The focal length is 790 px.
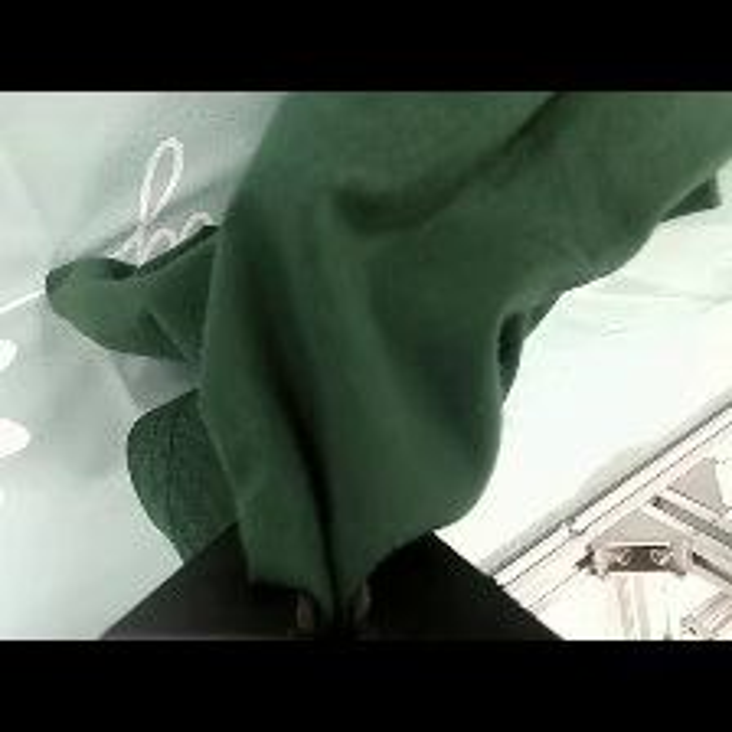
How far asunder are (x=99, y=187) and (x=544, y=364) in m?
0.18

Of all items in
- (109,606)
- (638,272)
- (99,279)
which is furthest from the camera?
(638,272)

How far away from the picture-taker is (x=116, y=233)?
214 millimetres

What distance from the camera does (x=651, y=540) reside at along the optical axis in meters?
0.34

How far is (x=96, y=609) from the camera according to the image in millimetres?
247

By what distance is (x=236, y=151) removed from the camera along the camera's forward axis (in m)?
0.22

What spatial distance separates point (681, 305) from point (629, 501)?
0.298 ft

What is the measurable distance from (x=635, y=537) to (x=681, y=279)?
0.375ft

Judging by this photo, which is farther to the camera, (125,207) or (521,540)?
(521,540)

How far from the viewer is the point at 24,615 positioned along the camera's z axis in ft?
0.77

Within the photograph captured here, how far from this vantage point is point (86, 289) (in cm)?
20.0

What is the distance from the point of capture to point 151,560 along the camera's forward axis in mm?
251

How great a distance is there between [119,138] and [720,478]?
30.5cm

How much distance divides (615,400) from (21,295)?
24.7cm

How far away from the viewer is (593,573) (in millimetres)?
356

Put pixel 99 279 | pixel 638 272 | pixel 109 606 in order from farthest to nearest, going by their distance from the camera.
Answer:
pixel 638 272 → pixel 109 606 → pixel 99 279

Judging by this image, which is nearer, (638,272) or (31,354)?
(31,354)

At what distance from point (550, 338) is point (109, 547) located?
0.18 m

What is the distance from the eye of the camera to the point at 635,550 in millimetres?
346

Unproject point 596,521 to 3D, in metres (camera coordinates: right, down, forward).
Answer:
(0.115, 0.064, 0.353)

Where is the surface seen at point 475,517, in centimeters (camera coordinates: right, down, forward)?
(5.5, 5.7, 32.1)

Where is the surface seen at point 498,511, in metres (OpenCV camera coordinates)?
(0.066, 0.055, 0.327)
